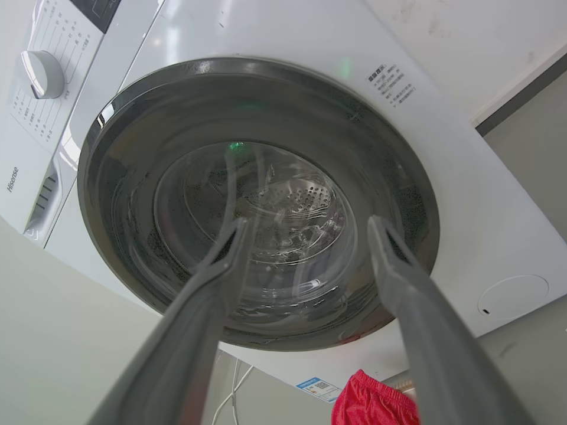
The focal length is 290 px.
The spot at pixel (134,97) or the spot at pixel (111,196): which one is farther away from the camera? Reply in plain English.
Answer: The spot at pixel (111,196), I'd say.
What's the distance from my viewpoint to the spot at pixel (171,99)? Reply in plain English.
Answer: That's 32 cm.
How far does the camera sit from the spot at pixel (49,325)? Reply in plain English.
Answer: That's 119 cm.
